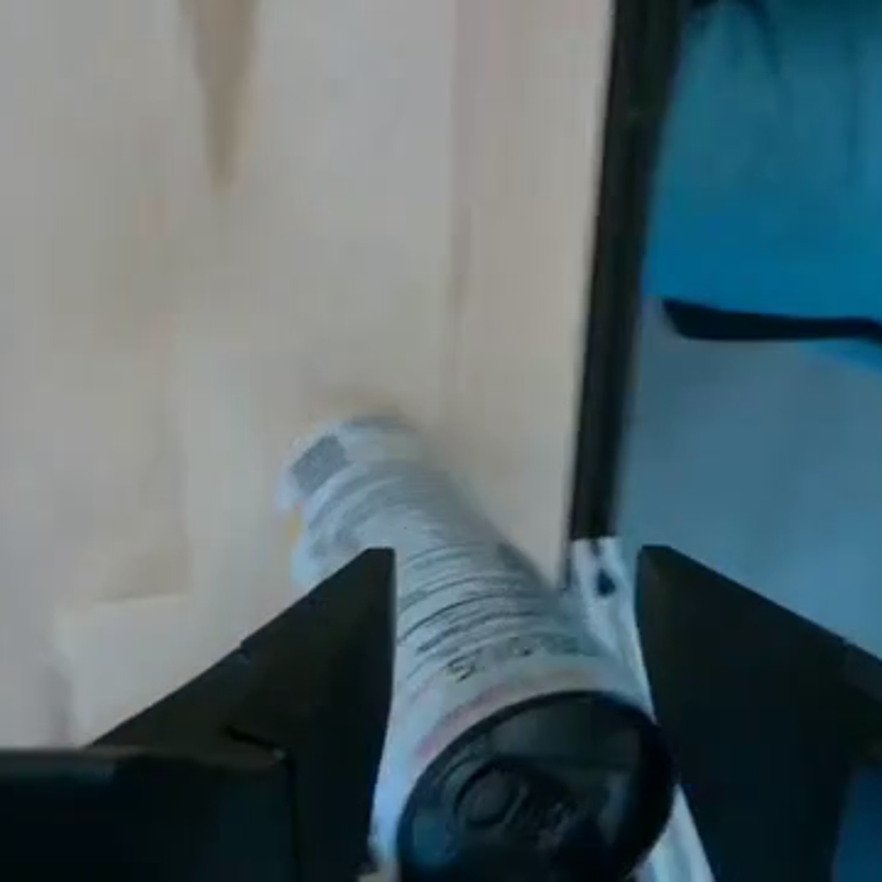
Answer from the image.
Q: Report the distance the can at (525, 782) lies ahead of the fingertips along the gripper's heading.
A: About 1.0 cm
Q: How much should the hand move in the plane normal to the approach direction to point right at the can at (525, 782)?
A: 0.2 cm to the right; 4.3 cm down
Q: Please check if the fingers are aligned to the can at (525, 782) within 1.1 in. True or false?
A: False
